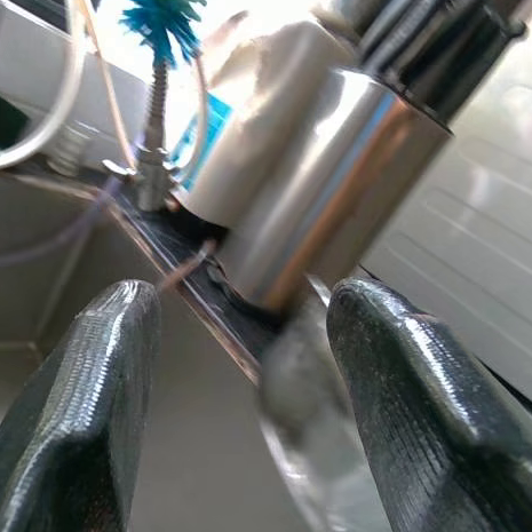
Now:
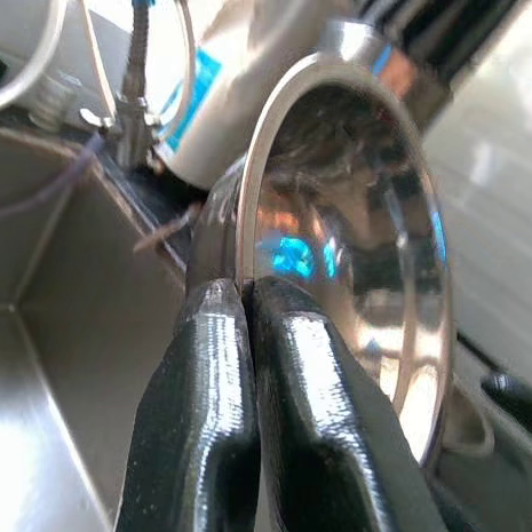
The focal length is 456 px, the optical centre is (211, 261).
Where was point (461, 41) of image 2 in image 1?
[456, 84]
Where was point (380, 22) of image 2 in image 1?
[381, 70]
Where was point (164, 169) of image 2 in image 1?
[179, 208]
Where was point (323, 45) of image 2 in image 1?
[327, 90]
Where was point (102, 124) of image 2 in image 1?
[126, 172]
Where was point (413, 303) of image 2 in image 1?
hidden
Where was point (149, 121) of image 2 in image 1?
[168, 167]
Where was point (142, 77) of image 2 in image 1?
[161, 127]
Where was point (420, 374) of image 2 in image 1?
hidden
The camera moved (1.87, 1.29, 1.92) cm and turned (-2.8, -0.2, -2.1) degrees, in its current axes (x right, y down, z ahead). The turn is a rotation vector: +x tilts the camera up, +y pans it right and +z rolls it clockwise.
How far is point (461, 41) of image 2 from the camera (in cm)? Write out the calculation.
Same point in image 1: (456, 84)
Lens distortion: small
Without the rotation = (456, 84) rotated by (2.8, 0.2, 2.1) degrees = (470, 67)
Parallax in y = 67 - 41 = 26 px
Pixels from centre = 67 - 261 = -194 px
Depth = (focal length × move down - pixels from centre × move ahead) / parallax = (456 × 1.29 - (-194) × 1.92) / 26 = (588.24 - (-372.48)) / 26 = 960.72 / 26 = 37.0 cm
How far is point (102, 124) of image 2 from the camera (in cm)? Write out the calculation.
Same point in image 1: (126, 172)
Lens distortion: small
Without the rotation = (126, 172) rotated by (2.8, 0.2, 2.1) degrees = (130, 146)
Parallax in x = 130 - 102 = 28 px
Pixels from centre = 130 - 211 = -81 px
Depth = (focal length × move right - pixels from centre × move ahead) / parallax = (456 × 1.87 - (-81) × 1.92) / 28 = (852.72 - (-155.52)) / 28 = 1008.24 / 28 = 36.0 cm
